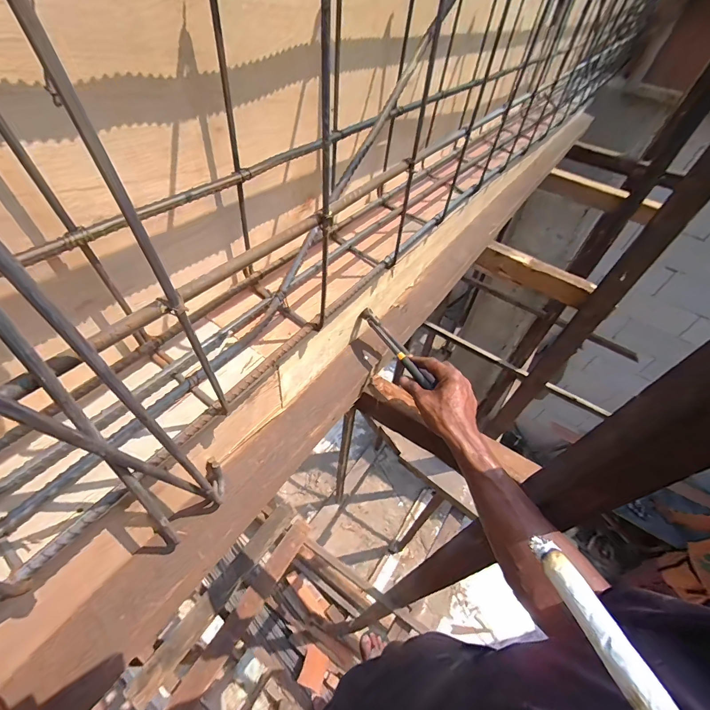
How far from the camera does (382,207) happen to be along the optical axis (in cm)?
72.4

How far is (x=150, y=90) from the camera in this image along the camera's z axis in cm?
32.0

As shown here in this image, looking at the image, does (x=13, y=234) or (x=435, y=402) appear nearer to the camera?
(x=13, y=234)

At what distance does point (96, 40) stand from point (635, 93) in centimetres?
268.5

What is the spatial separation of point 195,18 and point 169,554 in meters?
0.541

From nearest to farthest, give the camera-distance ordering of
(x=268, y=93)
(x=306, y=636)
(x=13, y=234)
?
(x=13, y=234) → (x=268, y=93) → (x=306, y=636)

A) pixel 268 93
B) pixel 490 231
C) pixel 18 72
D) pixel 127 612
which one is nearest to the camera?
pixel 18 72

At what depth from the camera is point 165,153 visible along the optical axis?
358 mm

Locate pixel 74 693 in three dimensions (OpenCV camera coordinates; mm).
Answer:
(-282, 341, 358)

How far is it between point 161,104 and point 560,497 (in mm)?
590

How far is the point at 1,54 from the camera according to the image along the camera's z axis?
0.240 meters

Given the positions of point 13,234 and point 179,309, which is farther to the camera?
point 13,234

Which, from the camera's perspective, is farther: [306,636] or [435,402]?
[306,636]

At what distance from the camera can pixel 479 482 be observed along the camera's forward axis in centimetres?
45.4

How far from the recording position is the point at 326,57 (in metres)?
0.255

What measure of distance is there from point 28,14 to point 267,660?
1460 mm

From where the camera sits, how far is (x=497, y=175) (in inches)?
35.62

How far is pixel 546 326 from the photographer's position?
1976mm

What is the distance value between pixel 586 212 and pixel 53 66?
2.729 metres

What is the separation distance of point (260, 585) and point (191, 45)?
4.567ft

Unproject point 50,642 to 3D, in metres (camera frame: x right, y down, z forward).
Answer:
(-0.299, 0.283, 0.350)

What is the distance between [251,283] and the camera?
1.677 feet

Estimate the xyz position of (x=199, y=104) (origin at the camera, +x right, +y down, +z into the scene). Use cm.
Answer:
(-15.8, -25.4, 36.1)
